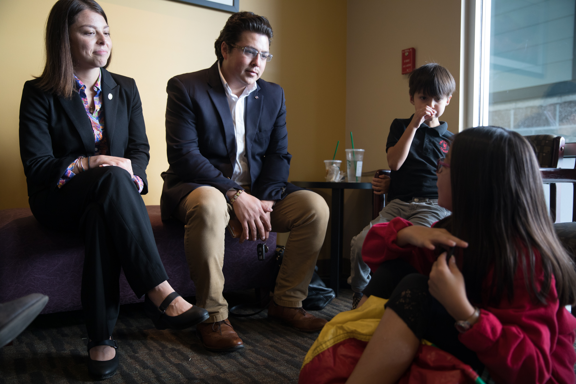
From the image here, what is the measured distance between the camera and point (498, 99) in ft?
6.41

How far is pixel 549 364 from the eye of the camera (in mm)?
702

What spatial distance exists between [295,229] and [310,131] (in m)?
1.13

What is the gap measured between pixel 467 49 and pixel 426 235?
59.6 inches

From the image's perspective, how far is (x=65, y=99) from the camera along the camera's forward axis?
4.57 ft

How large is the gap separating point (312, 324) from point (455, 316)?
840 millimetres

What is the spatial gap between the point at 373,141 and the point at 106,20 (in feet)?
5.19

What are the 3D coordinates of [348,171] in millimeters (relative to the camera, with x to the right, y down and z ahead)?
(352, -120, 2369)

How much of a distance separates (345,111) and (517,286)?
2.12 m

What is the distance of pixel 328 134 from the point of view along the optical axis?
2.68 meters

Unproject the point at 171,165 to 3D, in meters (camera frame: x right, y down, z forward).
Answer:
(-0.46, -0.11, 1.60)

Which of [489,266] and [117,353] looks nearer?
[489,266]

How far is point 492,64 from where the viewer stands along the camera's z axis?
198 cm

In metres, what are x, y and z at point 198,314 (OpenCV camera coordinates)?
(-0.26, 0.35, 1.18)

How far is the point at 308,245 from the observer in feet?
5.23

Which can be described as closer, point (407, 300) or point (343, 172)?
point (407, 300)

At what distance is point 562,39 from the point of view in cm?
174

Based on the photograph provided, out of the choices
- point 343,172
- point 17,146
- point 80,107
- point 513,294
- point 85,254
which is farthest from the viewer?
point 343,172

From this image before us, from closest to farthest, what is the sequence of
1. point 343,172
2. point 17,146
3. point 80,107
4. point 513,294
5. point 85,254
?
point 513,294
point 85,254
point 80,107
point 17,146
point 343,172

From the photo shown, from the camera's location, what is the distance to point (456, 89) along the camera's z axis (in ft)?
6.45

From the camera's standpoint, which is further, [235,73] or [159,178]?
[159,178]

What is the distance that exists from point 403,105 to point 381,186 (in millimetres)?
712

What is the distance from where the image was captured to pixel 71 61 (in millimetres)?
1415
